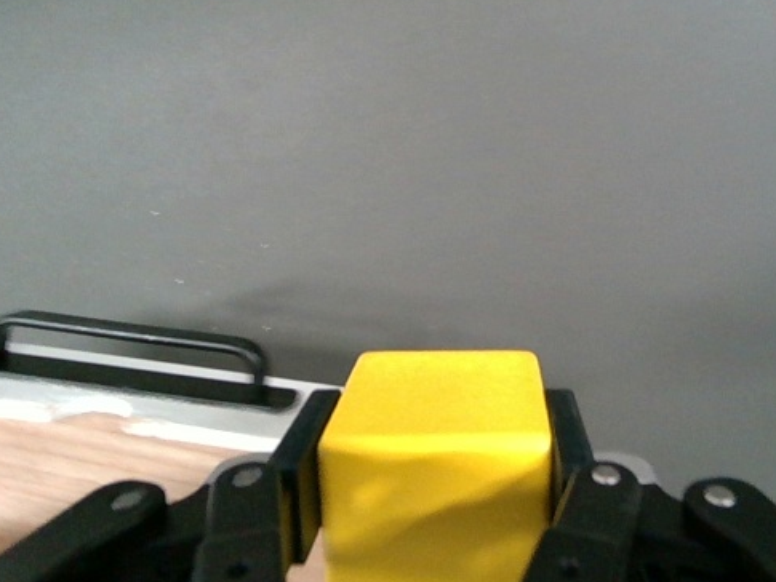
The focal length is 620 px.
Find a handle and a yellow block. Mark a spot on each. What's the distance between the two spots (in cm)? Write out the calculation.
Handle: at (244, 349), depth ≈ 34.8 cm
Yellow block: at (436, 445), depth ≈ 12.7 cm
Difference in the image plane ≈ 12.4 cm
Depth difference = 34.8 - 12.7 = 22.1 cm
Straight-line distance = √(difference in the image plane² + depth difference²) = √(12.4² + 22.1²) = 25.3 cm
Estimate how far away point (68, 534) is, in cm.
9.8
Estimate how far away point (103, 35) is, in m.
0.483
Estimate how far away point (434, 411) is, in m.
0.139
